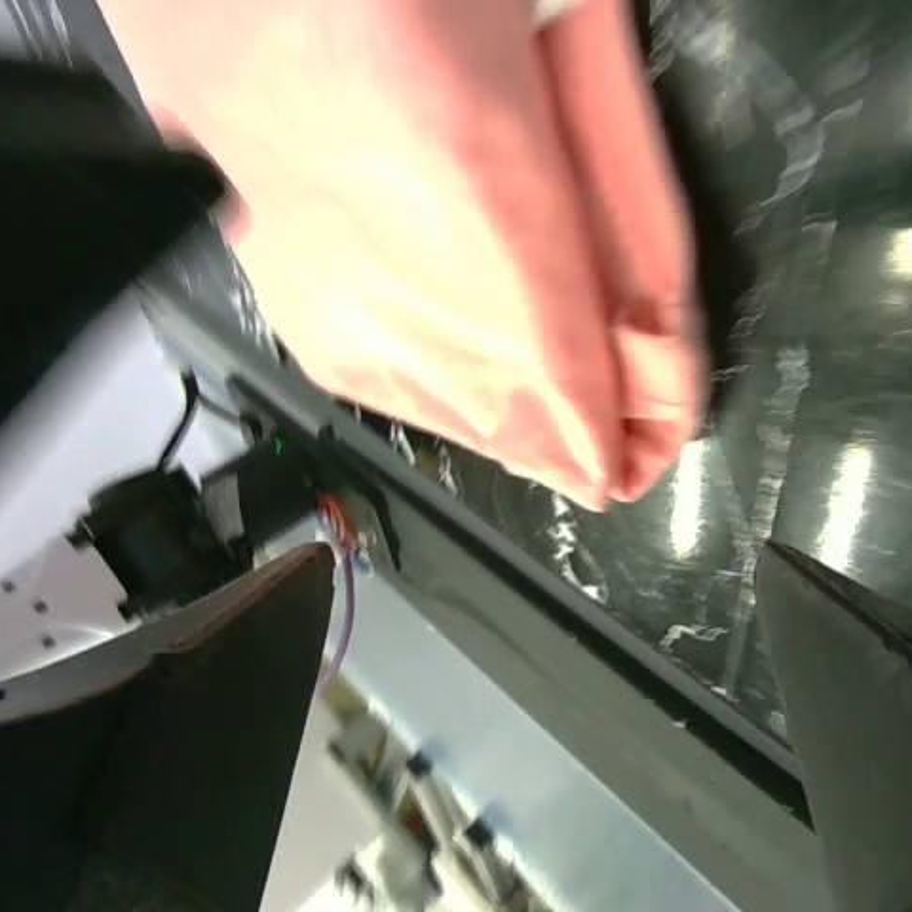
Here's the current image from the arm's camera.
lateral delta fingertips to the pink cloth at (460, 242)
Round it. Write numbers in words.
Left by two centimetres.
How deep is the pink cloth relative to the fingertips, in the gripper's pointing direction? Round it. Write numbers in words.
Eight centimetres.
